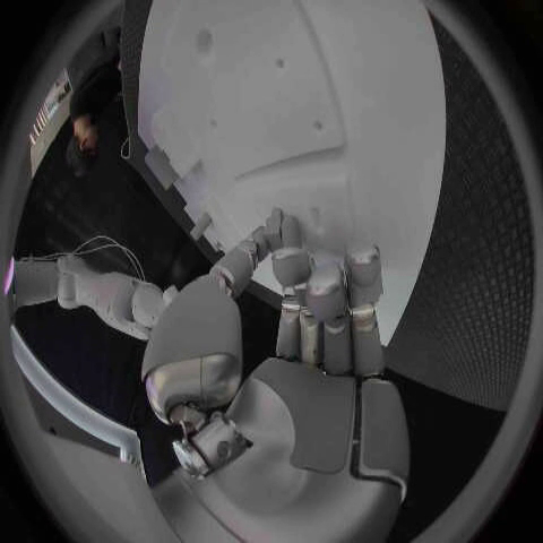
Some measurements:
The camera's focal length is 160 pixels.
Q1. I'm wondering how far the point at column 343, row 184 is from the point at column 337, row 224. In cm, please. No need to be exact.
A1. 3cm.

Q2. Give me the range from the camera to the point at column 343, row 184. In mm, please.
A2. 77mm.

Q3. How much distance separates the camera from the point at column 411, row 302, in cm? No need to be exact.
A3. 11cm.

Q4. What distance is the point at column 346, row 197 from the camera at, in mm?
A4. 81mm.

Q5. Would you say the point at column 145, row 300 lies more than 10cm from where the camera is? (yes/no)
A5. Yes.

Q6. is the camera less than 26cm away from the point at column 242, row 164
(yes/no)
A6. Yes.

